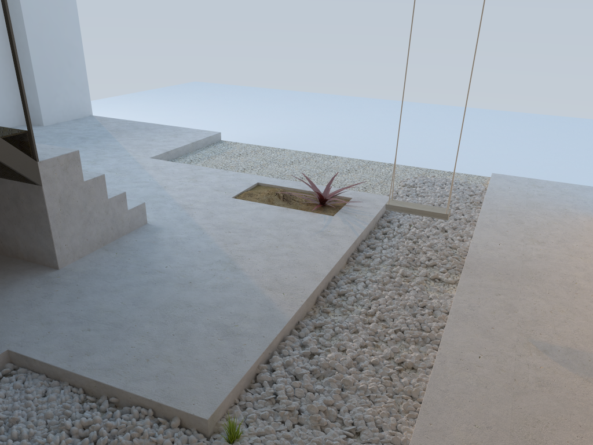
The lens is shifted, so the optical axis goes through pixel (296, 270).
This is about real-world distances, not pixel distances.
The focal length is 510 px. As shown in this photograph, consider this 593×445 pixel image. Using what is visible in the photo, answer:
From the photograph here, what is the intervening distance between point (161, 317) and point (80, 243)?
105 centimetres

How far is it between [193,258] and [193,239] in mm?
348

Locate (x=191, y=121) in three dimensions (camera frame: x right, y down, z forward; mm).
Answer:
(-2369, -3372, 11586)

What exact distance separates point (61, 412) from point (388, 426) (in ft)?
4.92

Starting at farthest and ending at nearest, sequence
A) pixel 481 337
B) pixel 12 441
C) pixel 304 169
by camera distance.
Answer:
1. pixel 304 169
2. pixel 481 337
3. pixel 12 441

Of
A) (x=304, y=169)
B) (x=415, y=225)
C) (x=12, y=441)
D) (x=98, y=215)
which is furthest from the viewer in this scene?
(x=304, y=169)

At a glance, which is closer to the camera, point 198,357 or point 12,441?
point 12,441

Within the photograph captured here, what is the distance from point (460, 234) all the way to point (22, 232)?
339 centimetres

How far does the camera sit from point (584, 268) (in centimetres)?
384

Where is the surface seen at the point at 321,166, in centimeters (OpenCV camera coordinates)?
(30, -129, 631)

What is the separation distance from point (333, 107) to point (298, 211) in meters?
10.2

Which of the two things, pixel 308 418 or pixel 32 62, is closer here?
pixel 308 418

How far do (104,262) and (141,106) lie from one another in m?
10.8

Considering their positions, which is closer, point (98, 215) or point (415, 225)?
point (98, 215)

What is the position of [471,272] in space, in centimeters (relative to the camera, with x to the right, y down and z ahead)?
(128, 1, 372)

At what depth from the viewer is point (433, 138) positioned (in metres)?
10.9

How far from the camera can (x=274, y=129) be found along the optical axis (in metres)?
11.2

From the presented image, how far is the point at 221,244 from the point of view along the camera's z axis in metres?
3.86

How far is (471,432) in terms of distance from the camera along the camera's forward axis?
2.29 meters

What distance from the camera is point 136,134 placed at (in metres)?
7.03

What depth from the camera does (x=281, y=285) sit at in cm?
332

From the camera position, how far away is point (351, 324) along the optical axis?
3082 mm

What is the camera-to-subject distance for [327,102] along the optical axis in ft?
48.1
